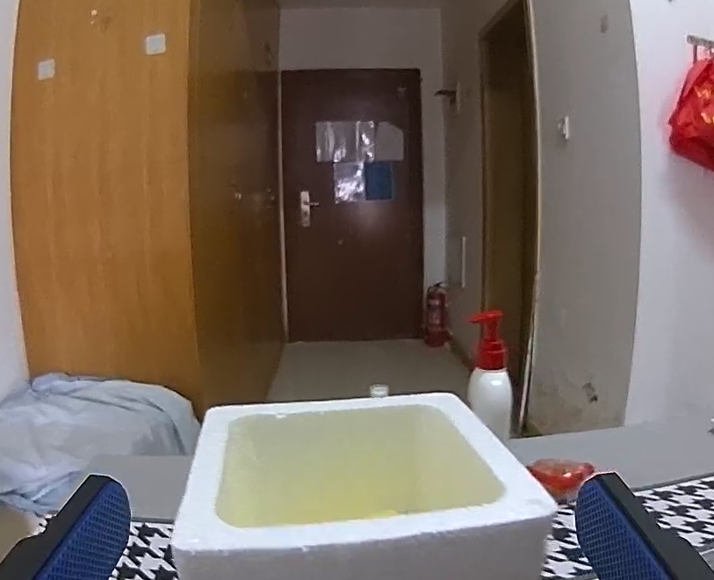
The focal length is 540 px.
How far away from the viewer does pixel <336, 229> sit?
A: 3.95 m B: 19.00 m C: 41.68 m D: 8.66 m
A
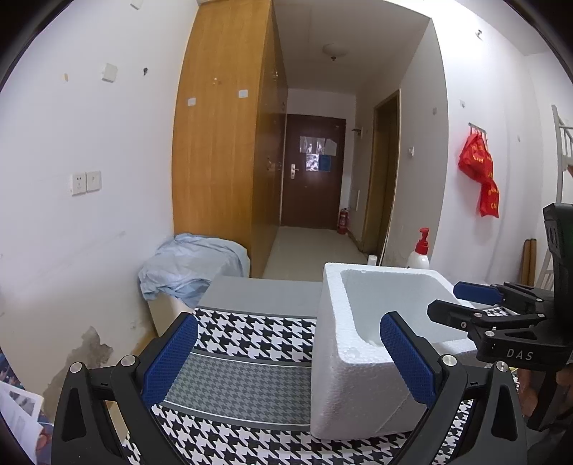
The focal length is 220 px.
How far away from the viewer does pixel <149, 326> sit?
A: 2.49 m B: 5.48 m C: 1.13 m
C
